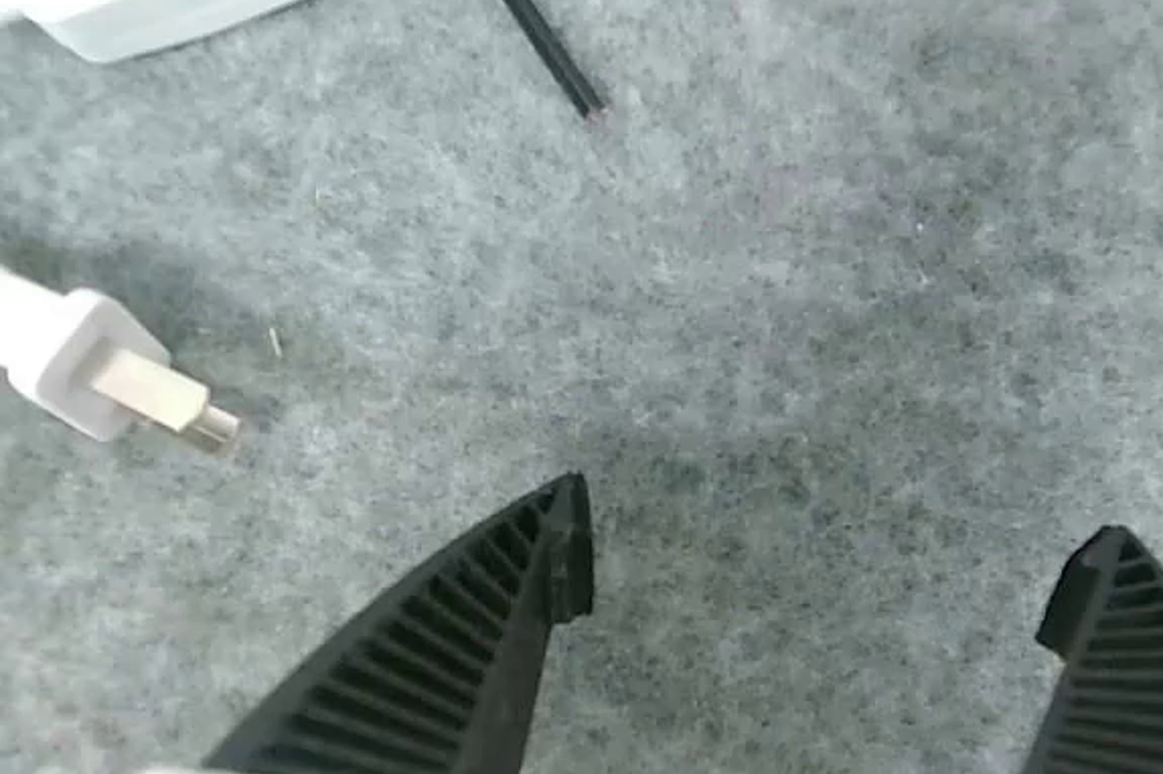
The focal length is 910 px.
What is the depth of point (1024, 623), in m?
0.14
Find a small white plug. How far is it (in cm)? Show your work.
Pixel: (78, 355)
Endpoints: (73, 424), (137, 321)
Size in the image = sqrt((137 - 73)^2 + (424 - 321)^2) = 121 px
Actual size: about 1.5 cm
Distance = focal length * actual size / size in the image = 910 * 1.5 / 121 = 11.3 cm
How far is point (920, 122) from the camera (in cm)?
14.8
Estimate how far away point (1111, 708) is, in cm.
9.1
